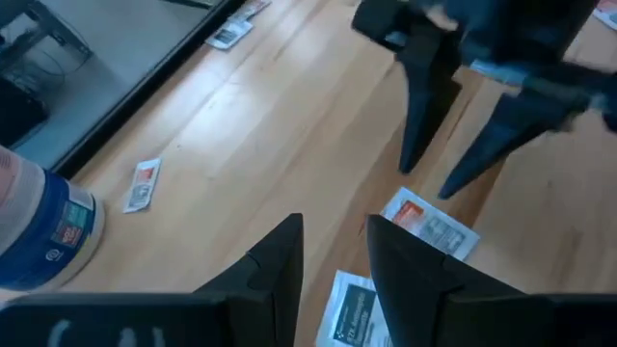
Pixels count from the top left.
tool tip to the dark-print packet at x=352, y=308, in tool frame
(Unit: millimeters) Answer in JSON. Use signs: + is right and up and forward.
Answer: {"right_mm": 18, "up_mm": -103, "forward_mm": 74}
